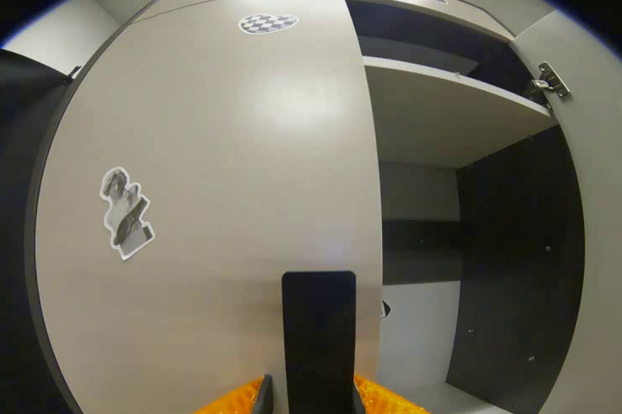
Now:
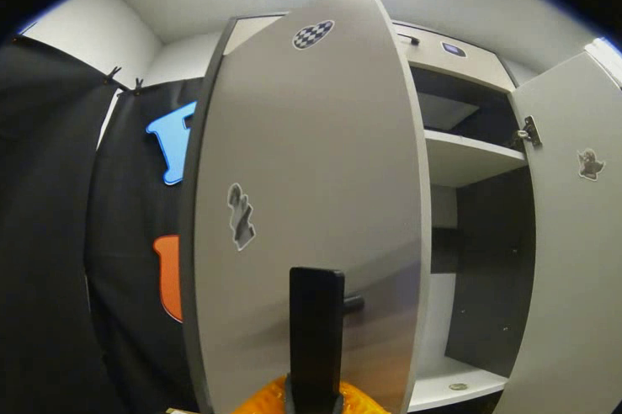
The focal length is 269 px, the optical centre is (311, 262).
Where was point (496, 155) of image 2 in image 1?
[512, 106]
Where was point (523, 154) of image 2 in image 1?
[548, 109]
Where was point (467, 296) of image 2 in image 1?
[476, 311]
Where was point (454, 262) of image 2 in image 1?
[457, 266]
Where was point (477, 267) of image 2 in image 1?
[491, 272]
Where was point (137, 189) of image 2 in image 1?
hidden
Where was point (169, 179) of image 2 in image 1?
hidden
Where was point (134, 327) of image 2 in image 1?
hidden
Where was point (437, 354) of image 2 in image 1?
[437, 382]
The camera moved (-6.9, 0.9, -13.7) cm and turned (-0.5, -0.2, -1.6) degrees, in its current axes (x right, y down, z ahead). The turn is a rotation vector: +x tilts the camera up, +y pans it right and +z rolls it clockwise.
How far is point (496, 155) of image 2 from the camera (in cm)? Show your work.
Match in image 1: (512, 106)
Lens distortion: too large to triangulate
Depth by eye ~ 30.0 cm
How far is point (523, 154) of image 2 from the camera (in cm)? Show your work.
Match in image 1: (548, 109)
Lens distortion: too large to triangulate
Depth by eye ~ 28.7 cm
